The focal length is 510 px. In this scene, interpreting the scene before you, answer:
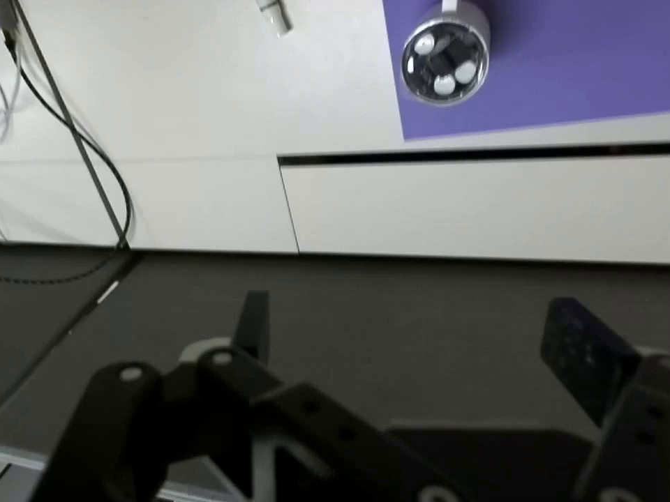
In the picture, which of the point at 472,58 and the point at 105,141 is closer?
the point at 472,58

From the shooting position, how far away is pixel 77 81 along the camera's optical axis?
2.437ft

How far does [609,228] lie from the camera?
0.68m

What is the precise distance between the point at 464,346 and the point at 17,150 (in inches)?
30.93

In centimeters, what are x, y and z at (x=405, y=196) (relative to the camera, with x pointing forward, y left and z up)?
(72.4, -9.8, 7.6)

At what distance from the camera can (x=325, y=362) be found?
2.173 ft

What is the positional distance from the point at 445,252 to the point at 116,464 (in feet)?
2.33

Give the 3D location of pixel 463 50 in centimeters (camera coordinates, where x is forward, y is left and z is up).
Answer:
(50.4, -12.4, 19.5)

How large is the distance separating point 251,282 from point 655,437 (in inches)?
30.02

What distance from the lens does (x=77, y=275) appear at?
90.9 centimetres

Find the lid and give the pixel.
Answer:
(436,83)

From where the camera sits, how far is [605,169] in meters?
0.64

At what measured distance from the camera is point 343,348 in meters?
0.68

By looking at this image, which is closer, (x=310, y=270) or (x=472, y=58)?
(x=472, y=58)

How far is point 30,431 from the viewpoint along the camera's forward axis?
63.8cm

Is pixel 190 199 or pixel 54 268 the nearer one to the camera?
pixel 190 199

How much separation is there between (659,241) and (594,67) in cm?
25.4

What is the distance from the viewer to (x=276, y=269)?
83.7 centimetres
